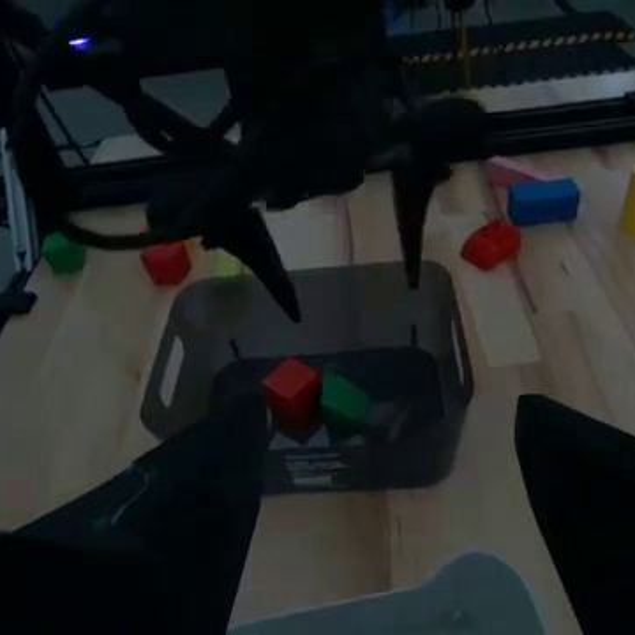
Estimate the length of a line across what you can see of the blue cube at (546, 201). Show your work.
Real span ≈ 6.6 cm
Edges: (509, 205), (580, 199)
Apparent span = √((580 - 509)² + (205 - 199)²) = 71 px
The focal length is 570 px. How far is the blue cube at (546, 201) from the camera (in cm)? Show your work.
Depth = focal length × real span / apparent span = 570 × 6.6 / 71 = 53.0 cm
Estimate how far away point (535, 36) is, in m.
3.107
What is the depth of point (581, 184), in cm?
59.5
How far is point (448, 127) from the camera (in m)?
0.289
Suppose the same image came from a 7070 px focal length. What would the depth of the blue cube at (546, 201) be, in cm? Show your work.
Depth = focal length × real span / apparent span = 7070 × 6.6 / 71 = 657.2 cm
